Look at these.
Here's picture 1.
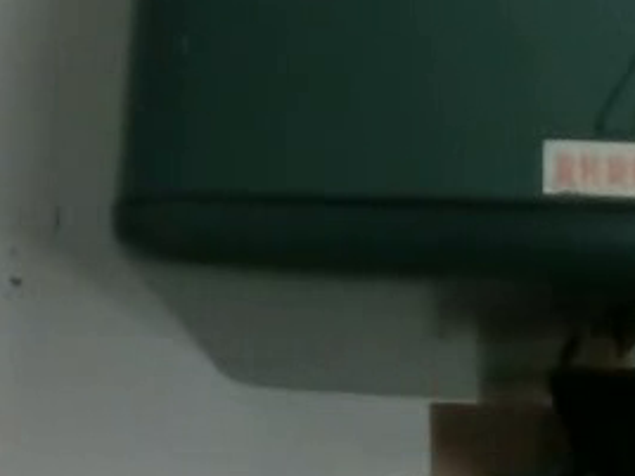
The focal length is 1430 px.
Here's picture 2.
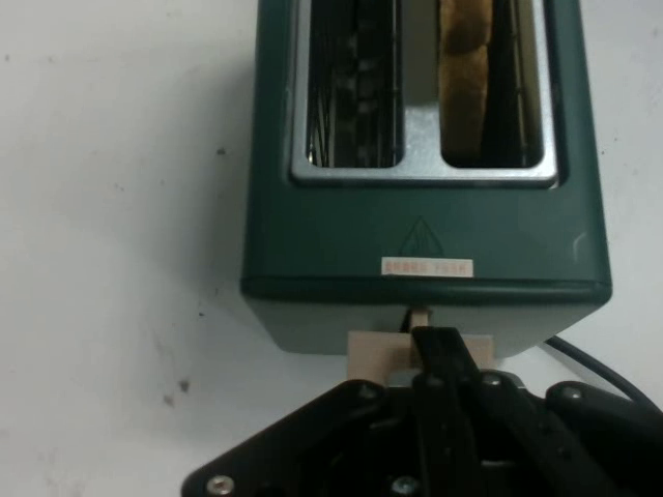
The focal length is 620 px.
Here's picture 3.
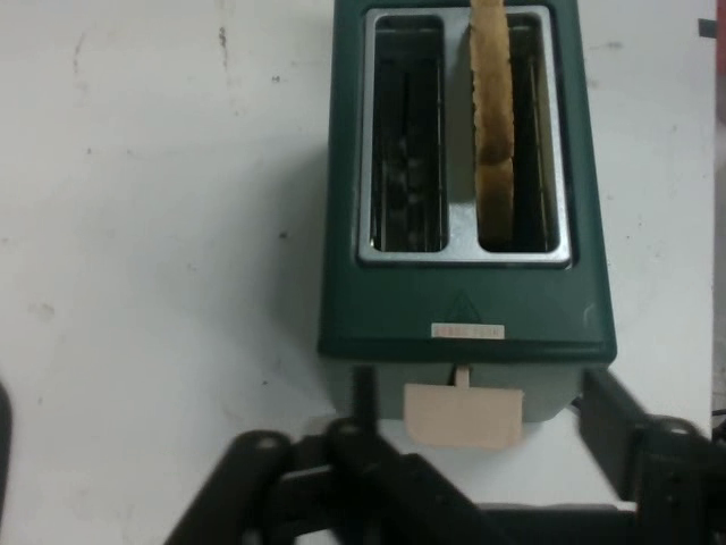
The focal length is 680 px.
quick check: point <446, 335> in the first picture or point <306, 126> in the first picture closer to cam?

point <306, 126> in the first picture

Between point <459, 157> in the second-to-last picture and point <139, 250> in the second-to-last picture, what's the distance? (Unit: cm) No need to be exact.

23

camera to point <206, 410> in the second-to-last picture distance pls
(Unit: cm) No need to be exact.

36

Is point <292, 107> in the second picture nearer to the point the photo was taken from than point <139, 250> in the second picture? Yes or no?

Yes.

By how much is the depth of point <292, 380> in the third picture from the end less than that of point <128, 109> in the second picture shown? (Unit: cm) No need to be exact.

13

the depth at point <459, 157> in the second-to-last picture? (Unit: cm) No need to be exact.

24

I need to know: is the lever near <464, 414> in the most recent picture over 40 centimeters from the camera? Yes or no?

No.

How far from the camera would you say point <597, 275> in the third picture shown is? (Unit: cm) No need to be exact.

30

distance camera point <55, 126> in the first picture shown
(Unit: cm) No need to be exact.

33

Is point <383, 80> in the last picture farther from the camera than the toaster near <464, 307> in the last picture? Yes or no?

Yes.

